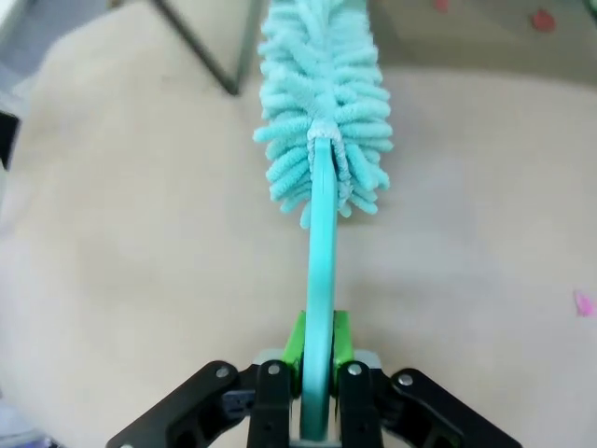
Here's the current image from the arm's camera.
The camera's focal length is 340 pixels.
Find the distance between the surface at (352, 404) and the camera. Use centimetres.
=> Approx. 8.4 centimetres.
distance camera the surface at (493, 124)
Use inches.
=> Approx. 7.9 inches.
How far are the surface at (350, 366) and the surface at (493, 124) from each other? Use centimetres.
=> Approx. 19.9 centimetres.
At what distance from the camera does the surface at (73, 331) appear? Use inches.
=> Approx. 13.0 inches.
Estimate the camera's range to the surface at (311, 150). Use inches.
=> Approx. 5.7 inches.
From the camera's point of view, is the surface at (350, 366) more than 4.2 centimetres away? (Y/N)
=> Y.
